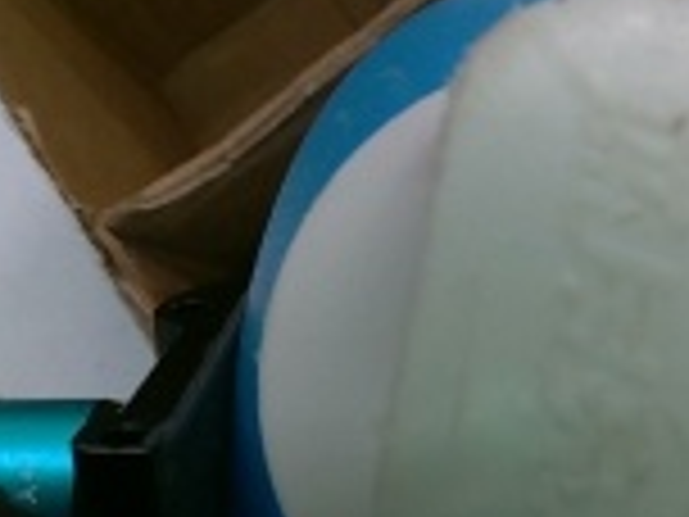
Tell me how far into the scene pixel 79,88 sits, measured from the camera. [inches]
Close to 10.0 in.
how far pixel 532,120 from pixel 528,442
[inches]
Close to 0.8 in.
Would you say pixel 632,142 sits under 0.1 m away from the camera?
Yep
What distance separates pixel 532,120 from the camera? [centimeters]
It's 6.3 cm away.
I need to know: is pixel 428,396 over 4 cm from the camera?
Yep
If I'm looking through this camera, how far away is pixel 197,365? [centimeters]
It's 9.0 cm away.
